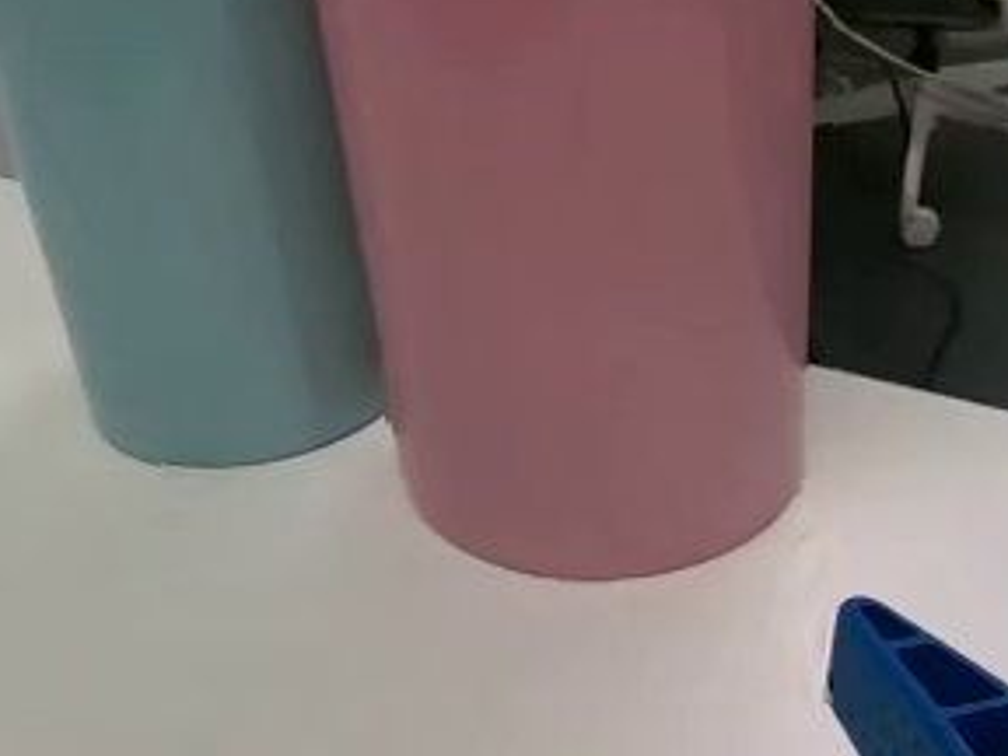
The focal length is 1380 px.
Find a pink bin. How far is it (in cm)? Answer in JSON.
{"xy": [586, 190], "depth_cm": 39.1}
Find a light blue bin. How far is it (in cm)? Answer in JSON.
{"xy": [173, 155], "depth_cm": 48.7}
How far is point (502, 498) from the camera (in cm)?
45.9
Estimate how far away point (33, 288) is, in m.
0.728
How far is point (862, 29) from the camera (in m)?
2.346
